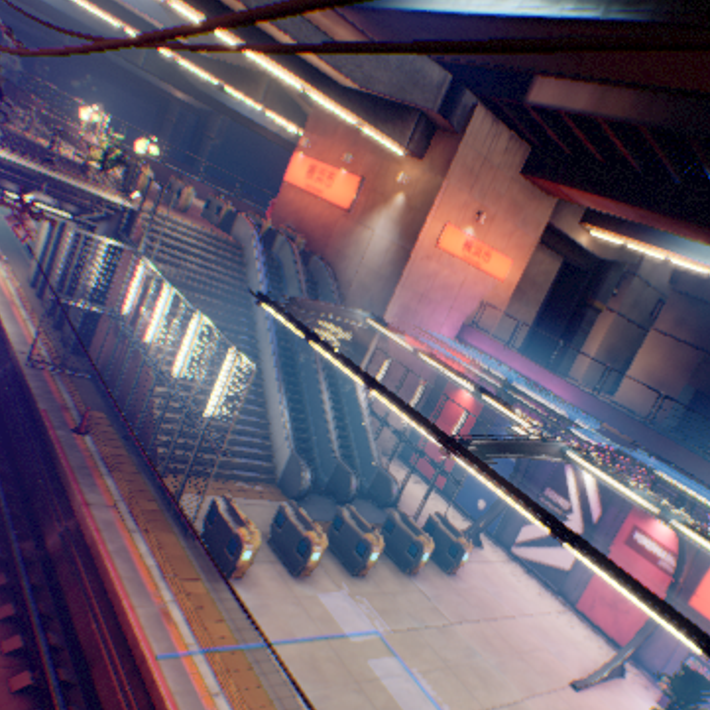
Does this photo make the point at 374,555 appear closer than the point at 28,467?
Yes

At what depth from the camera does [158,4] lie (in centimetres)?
3238

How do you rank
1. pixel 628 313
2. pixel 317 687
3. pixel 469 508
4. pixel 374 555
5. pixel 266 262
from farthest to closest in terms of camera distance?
pixel 628 313 → pixel 266 262 → pixel 469 508 → pixel 374 555 → pixel 317 687

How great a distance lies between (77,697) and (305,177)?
86.6 ft

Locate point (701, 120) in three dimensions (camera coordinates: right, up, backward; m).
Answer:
(9.93, 6.65, -17.49)

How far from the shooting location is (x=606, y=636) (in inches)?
776

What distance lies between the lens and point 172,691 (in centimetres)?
1154

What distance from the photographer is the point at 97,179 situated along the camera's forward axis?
2489cm

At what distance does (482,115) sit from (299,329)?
16273mm

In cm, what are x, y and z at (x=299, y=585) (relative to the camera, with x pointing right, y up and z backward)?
(-137, -607, -1632)

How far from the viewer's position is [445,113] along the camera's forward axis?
82.5ft

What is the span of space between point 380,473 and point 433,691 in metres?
10.4

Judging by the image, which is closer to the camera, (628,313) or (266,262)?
(266,262)

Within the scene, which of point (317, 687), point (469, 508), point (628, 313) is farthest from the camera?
point (628, 313)

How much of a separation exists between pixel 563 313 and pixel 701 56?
84.9 feet

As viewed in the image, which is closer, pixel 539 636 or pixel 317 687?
pixel 317 687

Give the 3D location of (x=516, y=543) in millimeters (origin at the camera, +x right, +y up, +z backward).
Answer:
(6382, -7472, -23433)

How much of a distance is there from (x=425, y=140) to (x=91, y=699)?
22313 mm

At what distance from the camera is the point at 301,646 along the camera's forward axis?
13.9 meters

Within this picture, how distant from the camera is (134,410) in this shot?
21883 mm

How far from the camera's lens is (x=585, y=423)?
49.3 ft

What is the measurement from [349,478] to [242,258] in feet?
34.4

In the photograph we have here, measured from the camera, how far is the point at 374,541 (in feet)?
57.4
